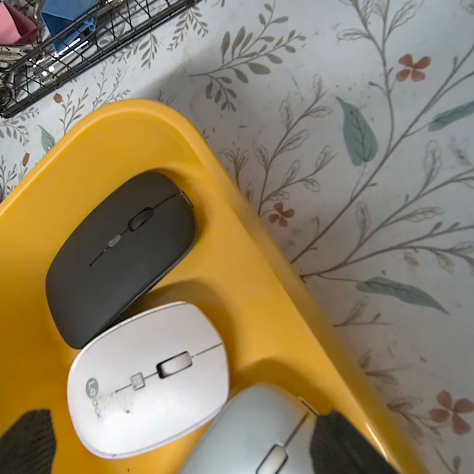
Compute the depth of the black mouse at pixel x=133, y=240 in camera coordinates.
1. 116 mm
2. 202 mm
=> 2.
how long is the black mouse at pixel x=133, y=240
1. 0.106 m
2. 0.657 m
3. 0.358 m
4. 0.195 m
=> 1.
